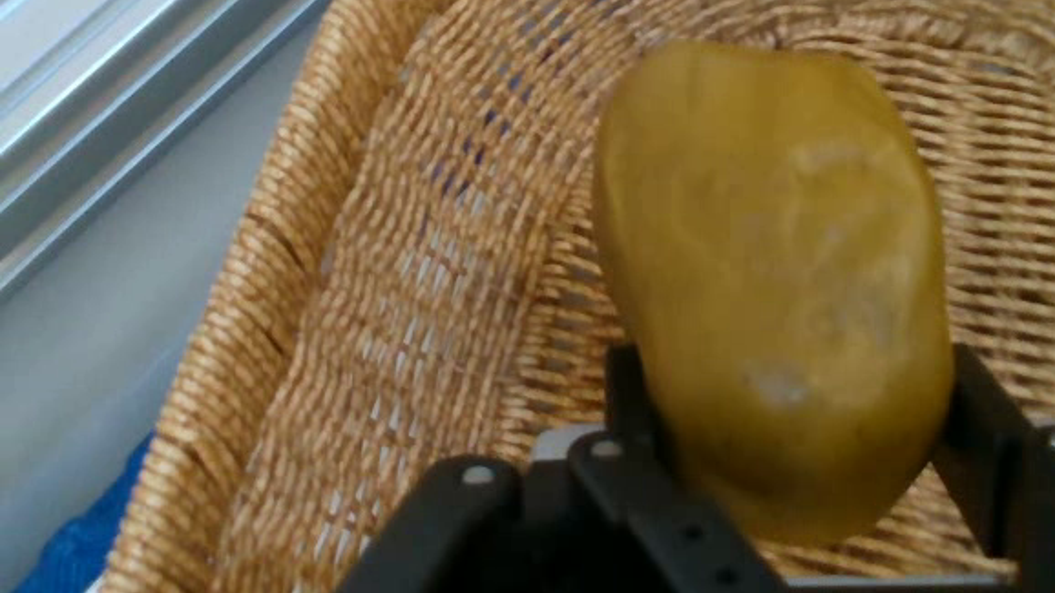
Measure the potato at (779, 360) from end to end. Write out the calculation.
True span: about 7.5 cm
Edges: (752, 50), (795, 541)
Span in the image = sqrt((795 - 752)^2 + (541 - 50)^2) = 493 px
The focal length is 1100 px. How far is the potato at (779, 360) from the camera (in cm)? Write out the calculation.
Distance = focal length * true span / span in the image = 1100 * 7.5 / 493 = 16.7 cm
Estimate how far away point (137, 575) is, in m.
0.184
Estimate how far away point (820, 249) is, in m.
0.152
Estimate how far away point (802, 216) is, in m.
0.154
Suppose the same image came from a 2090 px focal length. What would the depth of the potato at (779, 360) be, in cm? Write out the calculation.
Distance = focal length * true span / span in the image = 2090 * 7.5 / 493 = 31.8 cm
